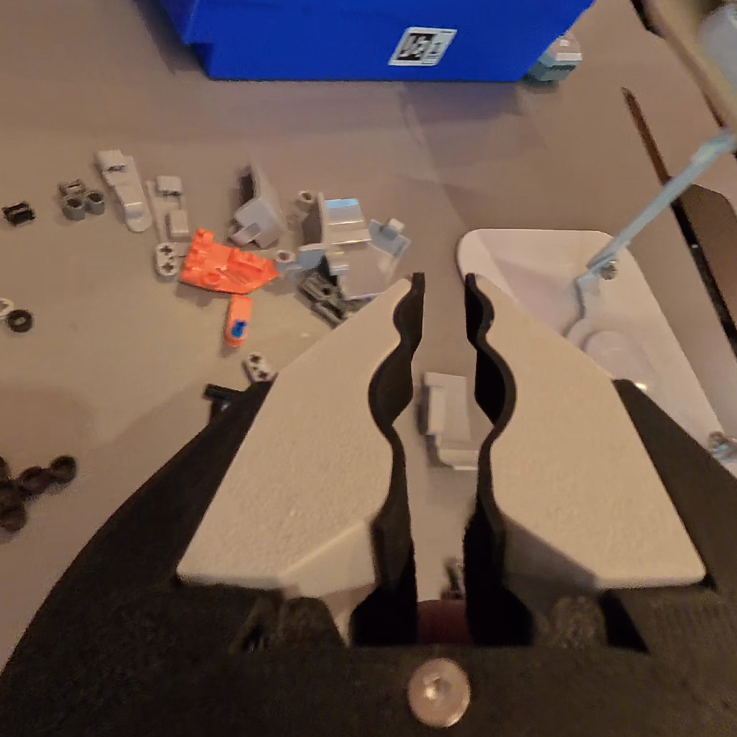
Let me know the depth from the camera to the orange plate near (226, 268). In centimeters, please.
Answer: 24.7 cm
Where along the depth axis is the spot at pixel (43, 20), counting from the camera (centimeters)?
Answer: 26.5 cm
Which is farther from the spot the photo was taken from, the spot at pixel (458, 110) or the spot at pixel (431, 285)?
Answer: the spot at pixel (458, 110)
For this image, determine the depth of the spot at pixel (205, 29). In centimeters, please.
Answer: 25.4 cm
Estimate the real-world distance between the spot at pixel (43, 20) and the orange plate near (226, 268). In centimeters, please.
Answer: 15.2 cm
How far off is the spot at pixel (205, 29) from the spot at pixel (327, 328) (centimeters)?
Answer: 15.5 cm
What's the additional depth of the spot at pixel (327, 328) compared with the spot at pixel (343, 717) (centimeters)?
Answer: 20.5 cm
